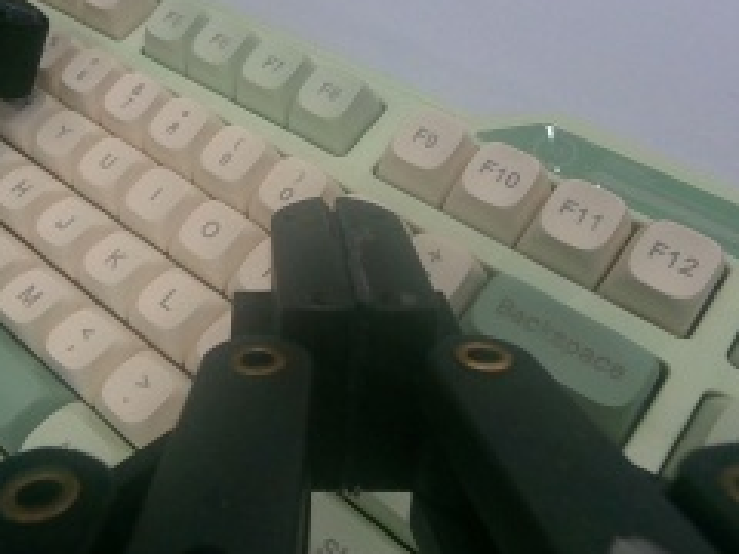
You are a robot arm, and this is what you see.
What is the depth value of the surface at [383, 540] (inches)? 4.7 in.
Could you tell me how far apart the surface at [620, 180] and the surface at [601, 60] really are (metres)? 0.084 m.
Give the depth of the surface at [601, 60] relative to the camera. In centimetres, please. 22.3 cm.
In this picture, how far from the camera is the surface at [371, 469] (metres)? 0.082 m.
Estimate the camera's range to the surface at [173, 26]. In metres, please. 0.181 m.
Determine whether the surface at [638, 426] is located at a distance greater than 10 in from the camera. No.
